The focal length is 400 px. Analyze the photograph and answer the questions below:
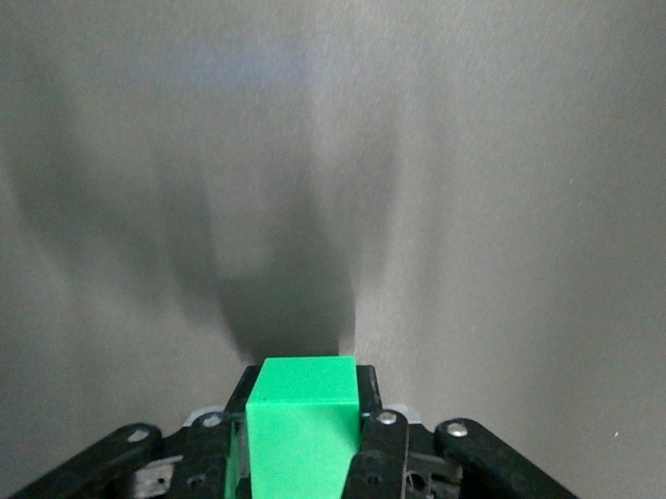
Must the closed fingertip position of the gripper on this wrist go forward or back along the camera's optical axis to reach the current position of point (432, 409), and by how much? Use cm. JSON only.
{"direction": "forward", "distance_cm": 2.8}

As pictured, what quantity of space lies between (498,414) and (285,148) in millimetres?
162

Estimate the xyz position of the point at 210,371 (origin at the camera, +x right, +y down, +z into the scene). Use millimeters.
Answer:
(-55, 51, 175)

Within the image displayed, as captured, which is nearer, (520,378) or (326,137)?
(326,137)

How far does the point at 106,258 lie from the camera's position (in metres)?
0.155

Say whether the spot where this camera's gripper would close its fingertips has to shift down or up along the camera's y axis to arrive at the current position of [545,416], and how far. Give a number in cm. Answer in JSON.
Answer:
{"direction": "down", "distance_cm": 1.9}

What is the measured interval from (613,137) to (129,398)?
0.753 feet

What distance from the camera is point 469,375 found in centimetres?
18.9

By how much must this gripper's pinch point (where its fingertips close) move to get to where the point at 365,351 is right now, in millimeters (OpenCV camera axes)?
(23, -19, 15)

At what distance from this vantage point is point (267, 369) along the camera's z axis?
0.144 m

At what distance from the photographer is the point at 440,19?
14.0 centimetres

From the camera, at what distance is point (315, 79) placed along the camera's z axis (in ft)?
0.467

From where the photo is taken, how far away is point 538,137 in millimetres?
157

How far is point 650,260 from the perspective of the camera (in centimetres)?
17.9

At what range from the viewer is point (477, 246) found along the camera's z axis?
169 mm

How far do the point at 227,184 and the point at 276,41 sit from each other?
0.174 feet

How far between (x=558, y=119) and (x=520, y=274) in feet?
0.213

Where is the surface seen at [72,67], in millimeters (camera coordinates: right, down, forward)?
(-88, -63, 134)

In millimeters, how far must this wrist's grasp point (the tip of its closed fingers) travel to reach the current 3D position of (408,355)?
49

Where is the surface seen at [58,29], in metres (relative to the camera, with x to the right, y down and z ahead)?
(-0.090, -0.073, 0.130)

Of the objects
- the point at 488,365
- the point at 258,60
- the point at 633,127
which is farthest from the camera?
the point at 488,365

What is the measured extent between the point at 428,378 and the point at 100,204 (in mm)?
156

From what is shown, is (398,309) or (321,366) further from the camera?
(398,309)

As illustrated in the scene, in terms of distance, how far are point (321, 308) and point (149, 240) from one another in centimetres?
7.3

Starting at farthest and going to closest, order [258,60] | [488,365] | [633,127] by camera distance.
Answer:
[488,365], [633,127], [258,60]

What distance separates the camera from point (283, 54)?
139mm

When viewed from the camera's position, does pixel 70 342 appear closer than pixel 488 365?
Yes
